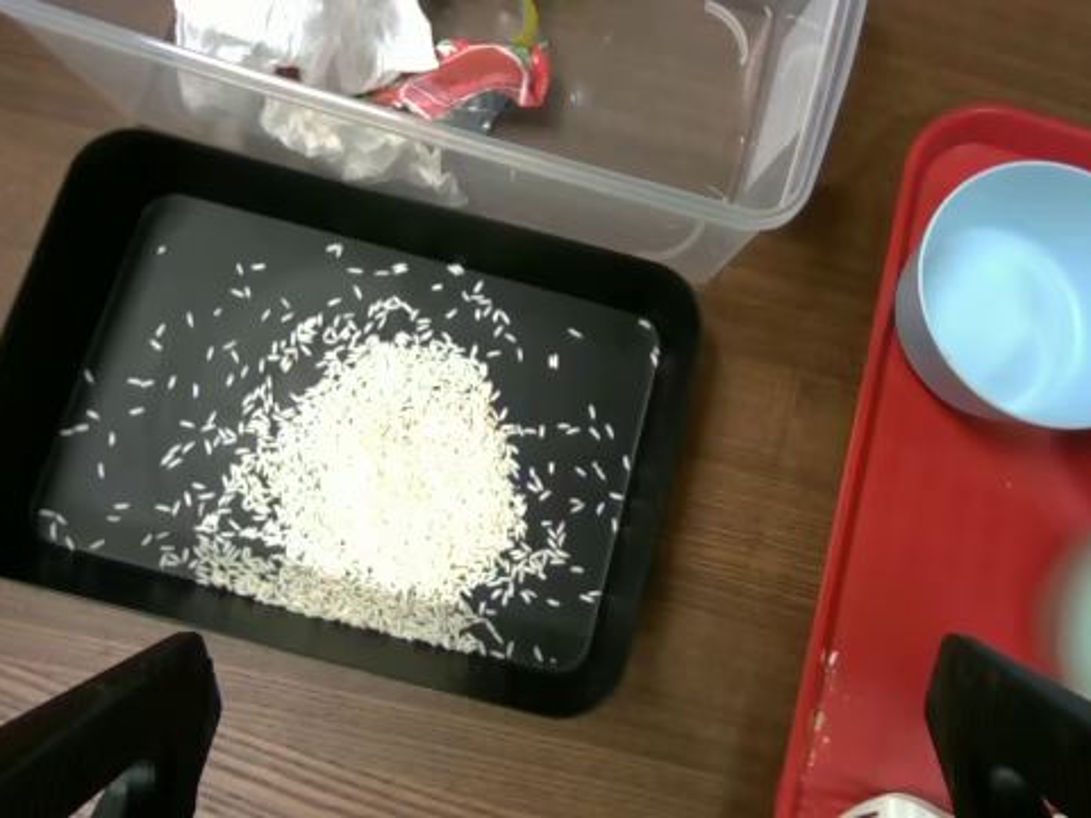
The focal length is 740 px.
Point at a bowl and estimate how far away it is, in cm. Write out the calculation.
Pixel: (1039, 298)
Edge pixels: (1022, 421), (1062, 165)
Apparent span = √((1062 − 1022)² + (421 − 165)²) = 259 px
Real span ≈ 11.6 cm
Depth = focal length × real span ÷ apparent span = 740 × 11.6 ÷ 259 = 33.1 cm
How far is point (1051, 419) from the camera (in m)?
0.34
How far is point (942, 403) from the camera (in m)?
0.35
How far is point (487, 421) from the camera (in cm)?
33.4
